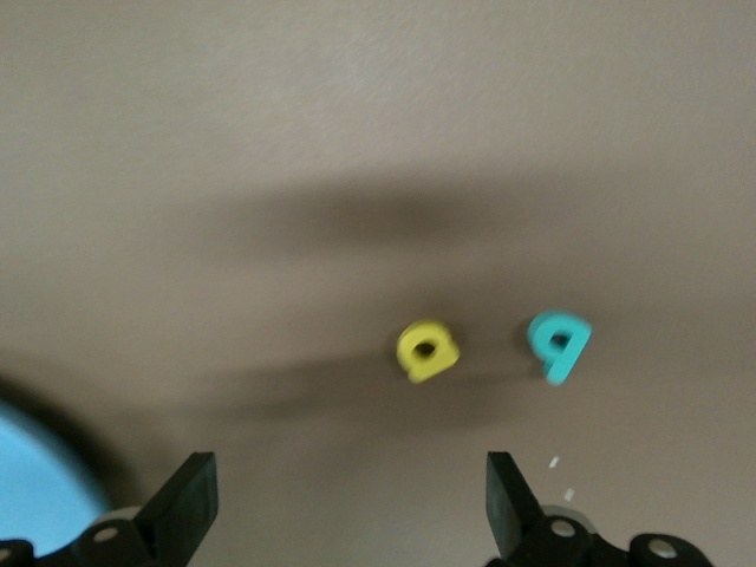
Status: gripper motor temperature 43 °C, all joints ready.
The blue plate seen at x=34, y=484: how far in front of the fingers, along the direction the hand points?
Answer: 6.0 centimetres
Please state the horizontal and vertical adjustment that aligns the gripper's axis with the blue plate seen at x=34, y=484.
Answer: left 16.4 centimetres, then down 4.2 centimetres
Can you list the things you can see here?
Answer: Yellow letter-shaped piece, teal 9-shaped piece, blue round object, two white specks, black gripper fingers
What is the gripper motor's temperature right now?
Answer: The gripper motor is at 43 °C.
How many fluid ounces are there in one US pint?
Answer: 16 fluid ounces
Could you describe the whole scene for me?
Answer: Two small colourful pieces, one yellow and one teal, rest on a plain beige-grey surface with soft shadows across it. Part of a round, light blue object shows at the lower left. Two black gripper fingers reach in from the bottom, and a couple of tiny white marks are near the right one.
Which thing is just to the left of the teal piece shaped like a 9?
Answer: A small yellow letter-shaped piece
